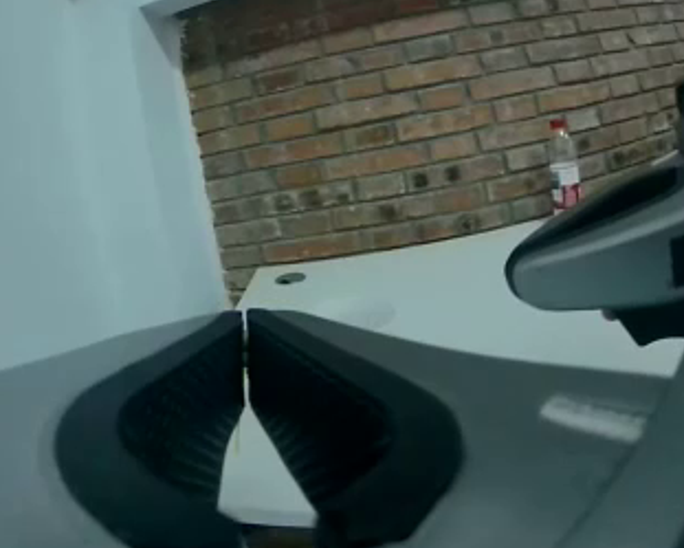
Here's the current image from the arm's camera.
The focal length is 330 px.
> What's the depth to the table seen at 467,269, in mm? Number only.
659
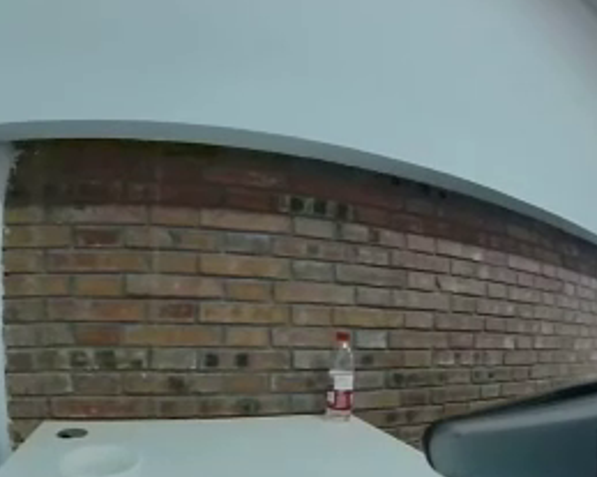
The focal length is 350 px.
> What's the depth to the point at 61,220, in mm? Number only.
707
